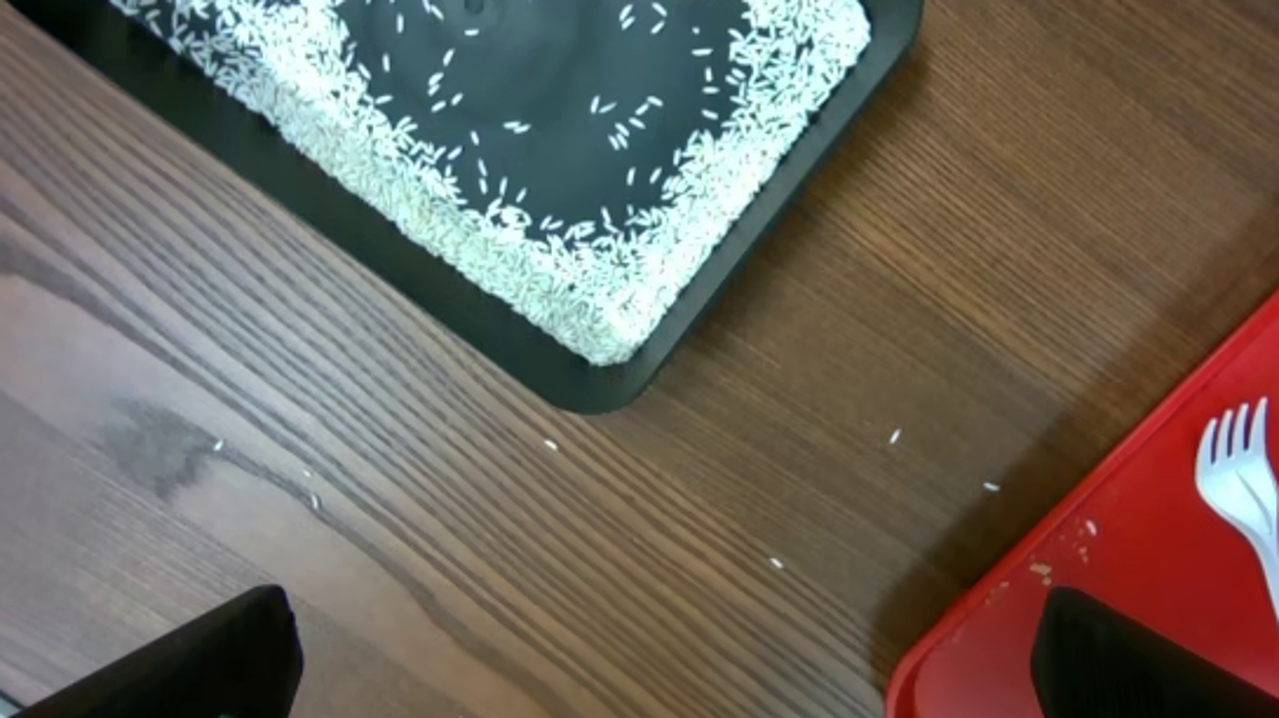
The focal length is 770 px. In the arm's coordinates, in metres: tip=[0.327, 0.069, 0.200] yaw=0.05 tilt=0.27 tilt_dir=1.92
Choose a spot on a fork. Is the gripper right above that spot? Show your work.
Fork: at (1237, 479)
Going straight down, the gripper lands at: (713, 338)
Gap right in the picture ≈ 0.203 m
Gap up in the picture ≈ -0.048 m
Picture right, in the arm's axes = (cos(yaw), sin(yaw)) = (cos(0.05), sin(0.05)) = (0.999, 0.050)
Picture up, in the arm's axes = (-sin(yaw), cos(yaw)) = (-0.050, 0.999)
Move = gap right × picture right + gap up × picture up = 0.203 × (0.999, 0.050) + (-0.048) × (-0.050, 0.999) = (0.205, -0.038) m
Goal = tip + move = (0.327, 0.069) + (0.205, -0.038) = (0.532, 0.031) m
Length of the move = √(0.205² + (-0.038)²) = 0.208 m
Lined up (within 0.02 m)? 0.208 ≥ 0.02, so no
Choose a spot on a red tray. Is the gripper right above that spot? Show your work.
Red tray: at (1132, 543)
Going straight down, the gripper lands at: (713, 338)
Gap right in the picture ≈ 0.169 m
Gap up in the picture ≈ -0.079 m
Picture right, in the arm's axes = (cos(yaw), sin(yaw)) = (cos(0.05), sin(0.05)) = (0.999, 0.050)
Picture up, in the arm's axes = (-sin(yaw), cos(yaw)) = (-0.050, 0.999)
Move = gap right × picture right + gap up × picture up = 0.169 × (0.999, 0.050) + (-0.079) × (-0.050, 0.999) = (0.173, -0.070) m
Goal = tip + move = (0.327, 0.069) + (0.173, -0.070) = (0.500, -0.001) m
Length of the move = √(0.173² + (-0.070)²) = 0.187 m
Lined up (within 0.02 m)? 0.187 ≥ 0.02, so no
